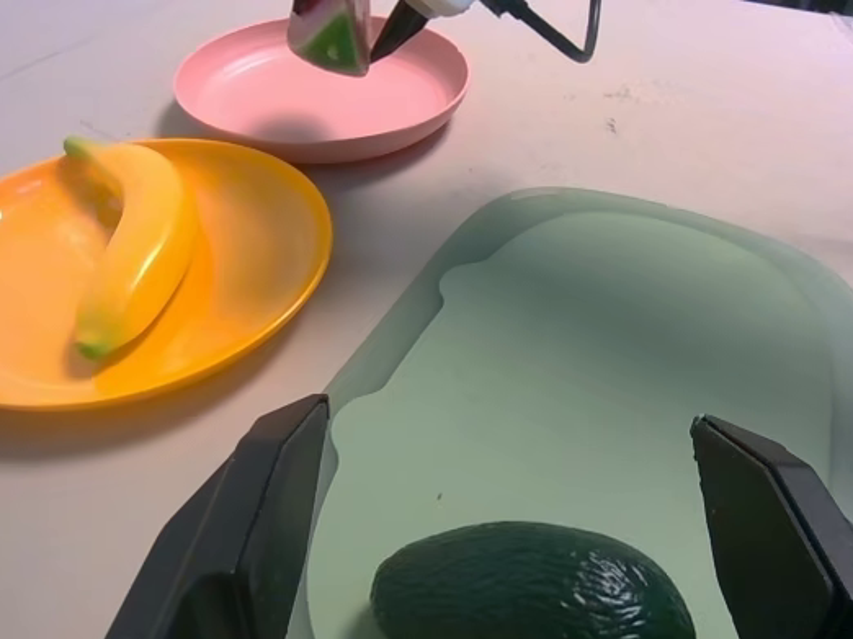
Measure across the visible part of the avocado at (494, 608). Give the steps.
Real span ≈ 9.0 cm
Edges: (371, 604), (689, 616)
Apparent span = √((689 − 371)² + (616 − 604)²) = 318 px
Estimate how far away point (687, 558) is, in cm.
23.6
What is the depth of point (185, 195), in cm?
33.9
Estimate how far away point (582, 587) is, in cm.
16.1
